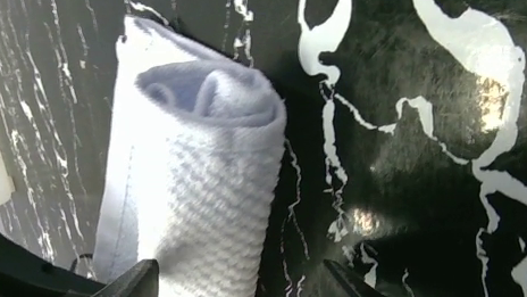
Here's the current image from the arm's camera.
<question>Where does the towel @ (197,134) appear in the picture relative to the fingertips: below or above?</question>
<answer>above</answer>
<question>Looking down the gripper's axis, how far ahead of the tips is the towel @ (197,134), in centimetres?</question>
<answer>2.1</answer>
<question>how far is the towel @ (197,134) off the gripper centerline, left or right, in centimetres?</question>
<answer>1.2 to the left</answer>
